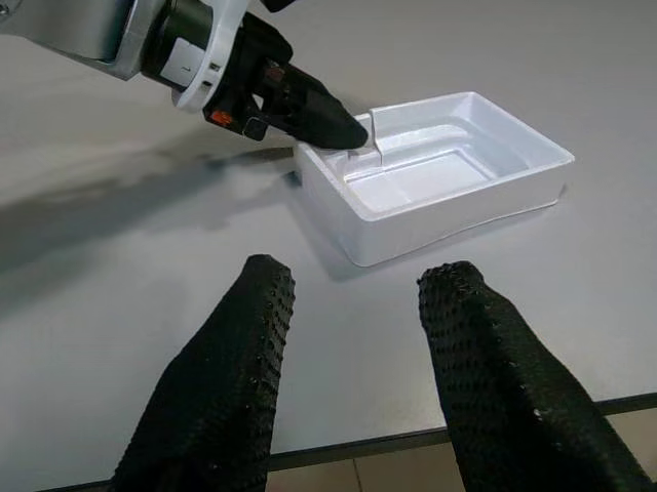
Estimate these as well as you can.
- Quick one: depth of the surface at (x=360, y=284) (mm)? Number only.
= 208
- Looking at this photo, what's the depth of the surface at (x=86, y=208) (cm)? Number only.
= 25.3
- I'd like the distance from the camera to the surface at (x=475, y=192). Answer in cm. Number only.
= 21.7
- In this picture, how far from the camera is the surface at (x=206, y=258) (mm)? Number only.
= 224
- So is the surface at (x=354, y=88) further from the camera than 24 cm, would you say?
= Yes.
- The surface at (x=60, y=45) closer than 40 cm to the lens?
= Yes.
